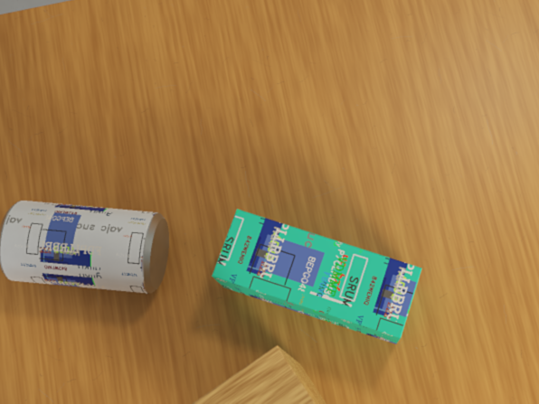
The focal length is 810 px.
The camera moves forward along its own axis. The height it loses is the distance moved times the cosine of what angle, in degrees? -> 15
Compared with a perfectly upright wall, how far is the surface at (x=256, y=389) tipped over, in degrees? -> 90
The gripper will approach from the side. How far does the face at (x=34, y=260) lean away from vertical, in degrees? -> 54
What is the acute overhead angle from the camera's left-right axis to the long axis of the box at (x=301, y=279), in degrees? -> 19
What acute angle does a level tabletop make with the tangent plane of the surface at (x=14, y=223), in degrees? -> 14
